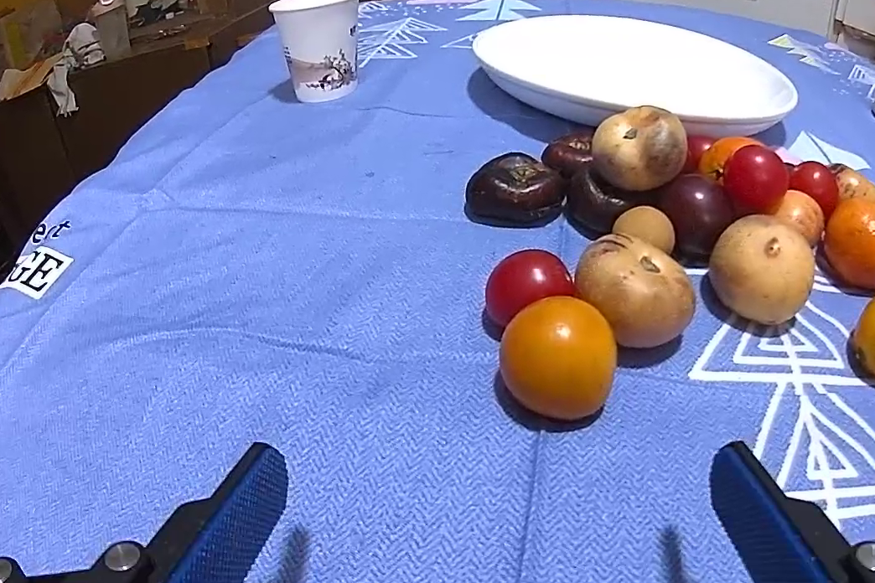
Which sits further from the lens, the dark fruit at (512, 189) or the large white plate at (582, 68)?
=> The large white plate.
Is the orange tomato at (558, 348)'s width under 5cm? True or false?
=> True.
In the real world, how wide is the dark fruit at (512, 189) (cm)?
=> Roughly 4.7cm.
